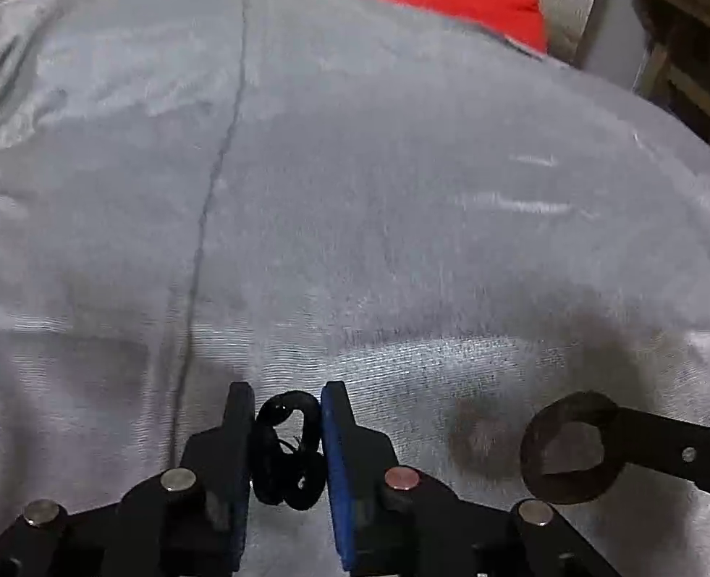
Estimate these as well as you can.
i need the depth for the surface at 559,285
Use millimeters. The camera is 249 mm from the surface at 559,285.
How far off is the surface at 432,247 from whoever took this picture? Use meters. 0.258 m.
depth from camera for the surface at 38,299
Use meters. Somewhere near 0.193 m.
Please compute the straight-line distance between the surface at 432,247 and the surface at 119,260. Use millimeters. It comes to 179 mm.
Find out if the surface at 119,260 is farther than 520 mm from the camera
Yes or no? No.
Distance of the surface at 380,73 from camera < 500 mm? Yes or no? Yes.
